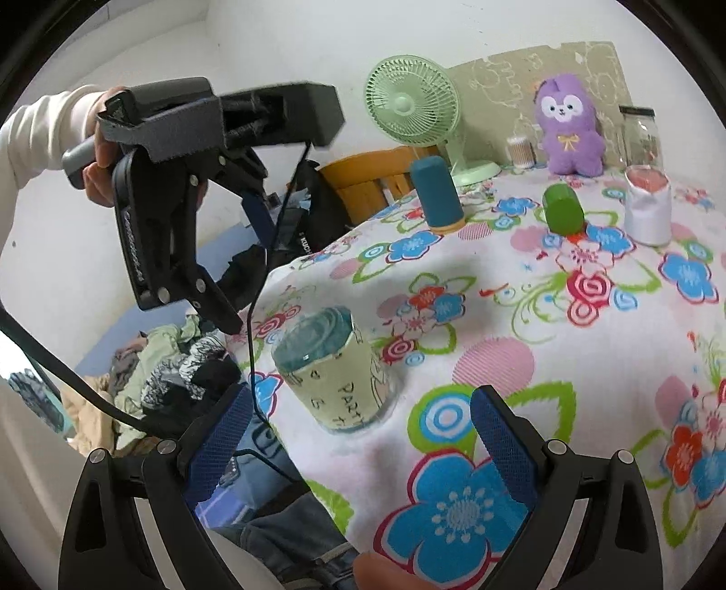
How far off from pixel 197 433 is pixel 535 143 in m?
0.74

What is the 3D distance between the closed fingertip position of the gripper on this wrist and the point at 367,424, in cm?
7.4

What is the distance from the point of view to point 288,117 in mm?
91

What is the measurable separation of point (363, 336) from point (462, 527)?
0.431ft

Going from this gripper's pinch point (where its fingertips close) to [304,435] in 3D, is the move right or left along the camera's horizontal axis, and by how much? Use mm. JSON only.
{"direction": "left", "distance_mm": 46}

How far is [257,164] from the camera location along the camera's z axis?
201mm

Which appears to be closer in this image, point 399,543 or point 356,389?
point 399,543

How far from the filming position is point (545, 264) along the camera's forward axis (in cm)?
23.5

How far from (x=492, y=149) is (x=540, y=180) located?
22.7 centimetres

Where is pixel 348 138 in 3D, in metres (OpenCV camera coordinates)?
(-0.048, -0.641, 0.899)

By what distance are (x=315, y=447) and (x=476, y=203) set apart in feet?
1.46

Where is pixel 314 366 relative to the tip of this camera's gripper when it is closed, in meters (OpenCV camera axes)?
(-0.028, -0.005, 0.024)

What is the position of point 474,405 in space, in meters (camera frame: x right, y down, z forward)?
(0.048, 0.040, 0.106)

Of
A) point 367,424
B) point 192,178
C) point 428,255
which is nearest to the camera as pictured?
point 192,178

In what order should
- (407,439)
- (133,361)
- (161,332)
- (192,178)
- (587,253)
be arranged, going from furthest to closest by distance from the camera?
(161,332) → (133,361) → (587,253) → (407,439) → (192,178)

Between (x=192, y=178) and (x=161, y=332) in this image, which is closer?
(x=192, y=178)

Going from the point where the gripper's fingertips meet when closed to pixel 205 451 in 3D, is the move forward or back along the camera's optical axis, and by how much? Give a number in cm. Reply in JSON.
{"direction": "back", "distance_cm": 6.1}

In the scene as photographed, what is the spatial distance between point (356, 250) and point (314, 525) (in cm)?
42.9

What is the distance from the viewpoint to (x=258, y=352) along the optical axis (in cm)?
33.4

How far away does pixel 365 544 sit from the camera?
0.12 meters

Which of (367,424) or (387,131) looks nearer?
(367,424)

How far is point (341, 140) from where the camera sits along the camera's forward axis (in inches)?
36.67

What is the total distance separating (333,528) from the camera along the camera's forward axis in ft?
0.90

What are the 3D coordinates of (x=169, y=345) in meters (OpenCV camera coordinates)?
(-0.853, 0.156, 1.022)

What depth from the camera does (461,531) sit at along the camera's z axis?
4.06 inches

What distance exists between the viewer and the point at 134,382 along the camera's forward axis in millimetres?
846
